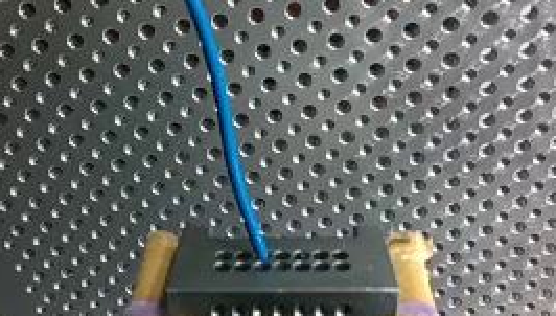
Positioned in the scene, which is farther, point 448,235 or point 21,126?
point 448,235

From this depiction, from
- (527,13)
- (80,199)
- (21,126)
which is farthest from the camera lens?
(80,199)

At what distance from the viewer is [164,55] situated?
1.137ft

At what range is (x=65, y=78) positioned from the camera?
13.99 inches

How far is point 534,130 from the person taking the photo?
1.194ft

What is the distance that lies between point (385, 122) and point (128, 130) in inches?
5.93

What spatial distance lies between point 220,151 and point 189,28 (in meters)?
0.079

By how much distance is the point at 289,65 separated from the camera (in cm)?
35.1

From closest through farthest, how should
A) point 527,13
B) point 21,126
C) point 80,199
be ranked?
1. point 527,13
2. point 21,126
3. point 80,199

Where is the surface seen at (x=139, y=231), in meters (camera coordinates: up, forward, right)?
(-0.048, 0.410, -0.091)

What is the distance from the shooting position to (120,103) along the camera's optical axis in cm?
36.2

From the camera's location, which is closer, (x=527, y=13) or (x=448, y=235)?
(x=527, y=13)

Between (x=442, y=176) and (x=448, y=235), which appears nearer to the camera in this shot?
(x=442, y=176)

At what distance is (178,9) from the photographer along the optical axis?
13.10 inches

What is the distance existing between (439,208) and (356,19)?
0.438ft

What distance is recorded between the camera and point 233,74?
1.152 feet

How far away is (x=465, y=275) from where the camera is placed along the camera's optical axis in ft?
1.383

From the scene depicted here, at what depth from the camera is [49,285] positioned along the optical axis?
438mm

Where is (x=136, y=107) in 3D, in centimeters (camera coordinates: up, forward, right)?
(2.9, 36.4, -8.2)

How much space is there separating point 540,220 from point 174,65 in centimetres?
24.4

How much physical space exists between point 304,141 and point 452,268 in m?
0.139

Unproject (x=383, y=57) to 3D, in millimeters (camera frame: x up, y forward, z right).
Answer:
(55, 343, 57)

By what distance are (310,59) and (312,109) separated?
3.3 cm
